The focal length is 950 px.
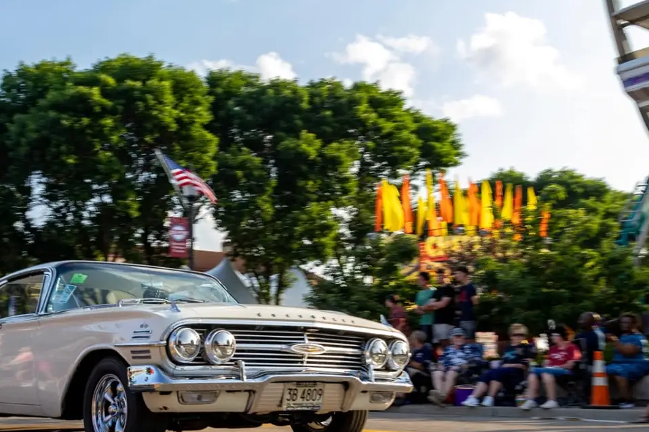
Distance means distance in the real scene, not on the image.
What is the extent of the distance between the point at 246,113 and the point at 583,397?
2276 cm

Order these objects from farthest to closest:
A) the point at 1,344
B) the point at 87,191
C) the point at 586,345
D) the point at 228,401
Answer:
the point at 87,191, the point at 586,345, the point at 1,344, the point at 228,401

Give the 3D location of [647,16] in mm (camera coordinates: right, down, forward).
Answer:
(10320, -6382, 30849)

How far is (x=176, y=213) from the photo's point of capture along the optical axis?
102 ft

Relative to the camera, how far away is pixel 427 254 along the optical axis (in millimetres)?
24345

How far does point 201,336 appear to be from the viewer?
19.3 ft

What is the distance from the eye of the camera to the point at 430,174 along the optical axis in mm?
37936

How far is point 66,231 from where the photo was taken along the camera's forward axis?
29.6 metres

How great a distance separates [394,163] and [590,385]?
23262 mm

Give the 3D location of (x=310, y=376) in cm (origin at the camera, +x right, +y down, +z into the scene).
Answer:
(-9, 103, 610)

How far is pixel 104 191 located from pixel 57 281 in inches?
873

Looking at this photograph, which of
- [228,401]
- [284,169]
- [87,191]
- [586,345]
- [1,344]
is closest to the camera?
[228,401]

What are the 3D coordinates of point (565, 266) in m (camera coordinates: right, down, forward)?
(4.11, 0.87, 16.39)

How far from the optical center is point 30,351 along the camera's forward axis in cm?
713

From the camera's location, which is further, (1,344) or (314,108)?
(314,108)

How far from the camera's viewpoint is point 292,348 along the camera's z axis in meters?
6.18

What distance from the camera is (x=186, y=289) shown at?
7.68m

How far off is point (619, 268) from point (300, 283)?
3735 centimetres

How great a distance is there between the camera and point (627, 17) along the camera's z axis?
31.5m

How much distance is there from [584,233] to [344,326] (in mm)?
11833

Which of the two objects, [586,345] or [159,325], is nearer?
[159,325]

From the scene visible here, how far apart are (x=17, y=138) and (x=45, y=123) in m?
1.31

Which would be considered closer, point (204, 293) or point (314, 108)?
point (204, 293)
